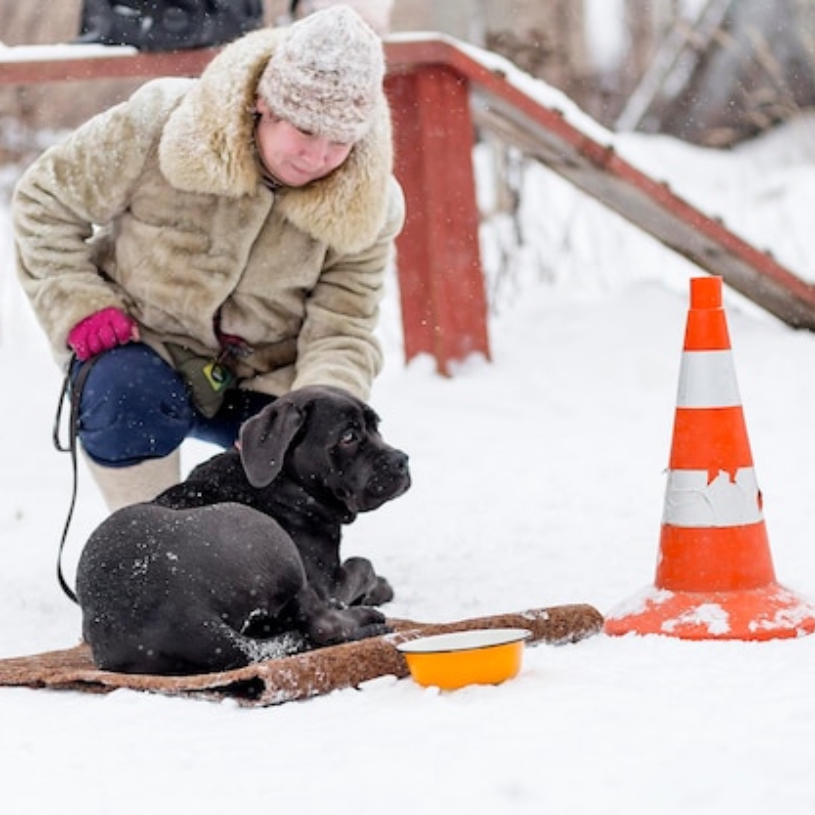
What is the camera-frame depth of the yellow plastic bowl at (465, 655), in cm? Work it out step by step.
Edge pixels: (398, 651), (531, 634)
Physical span across the line of sight ≈ 22.7 cm
Span in the image = √((531 − 398)² + (651 − 634)²) = 134 px
Focal length ≈ 3310 px
Distance = focal length × physical span / span in the image = 3310 × 22.7 / 134 = 560.7 cm
